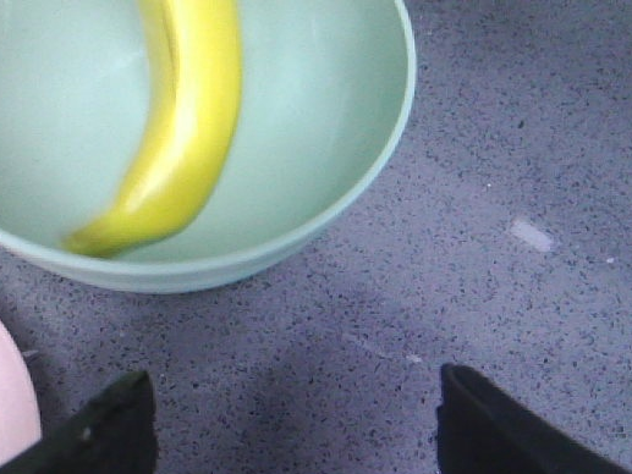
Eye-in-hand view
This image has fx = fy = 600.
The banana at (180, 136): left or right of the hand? Left
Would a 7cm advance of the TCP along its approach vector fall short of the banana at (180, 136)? Yep
